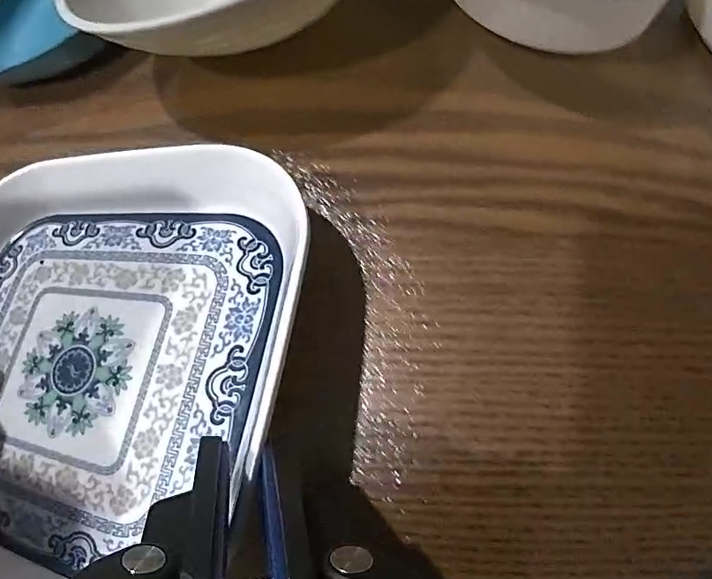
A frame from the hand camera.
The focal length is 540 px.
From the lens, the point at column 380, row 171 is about 7.1 in away.
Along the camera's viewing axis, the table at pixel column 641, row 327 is 5.7 in out.
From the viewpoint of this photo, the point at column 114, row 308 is 6.4 in away.
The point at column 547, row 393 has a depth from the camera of 5.6 in.
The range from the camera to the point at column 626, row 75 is 7.0 in.
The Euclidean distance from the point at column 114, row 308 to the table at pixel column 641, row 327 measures 6.4 in.
